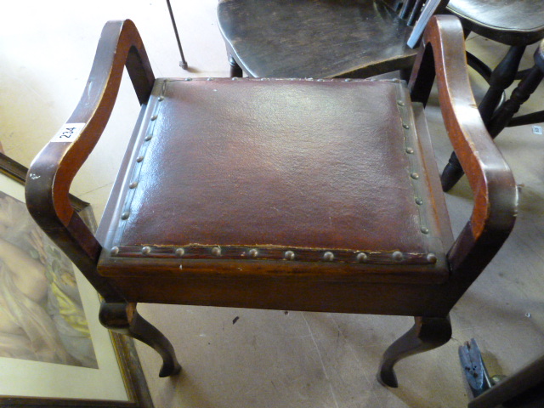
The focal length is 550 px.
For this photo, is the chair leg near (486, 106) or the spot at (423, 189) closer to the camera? spot at (423, 189)
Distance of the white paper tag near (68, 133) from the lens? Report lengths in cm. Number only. 64
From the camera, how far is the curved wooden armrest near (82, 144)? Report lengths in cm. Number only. 64
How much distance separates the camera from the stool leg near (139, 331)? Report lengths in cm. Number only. 78
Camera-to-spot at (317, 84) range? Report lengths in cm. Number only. 84
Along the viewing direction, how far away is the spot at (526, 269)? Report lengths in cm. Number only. 113
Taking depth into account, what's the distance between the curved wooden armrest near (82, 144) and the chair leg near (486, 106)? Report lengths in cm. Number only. 80
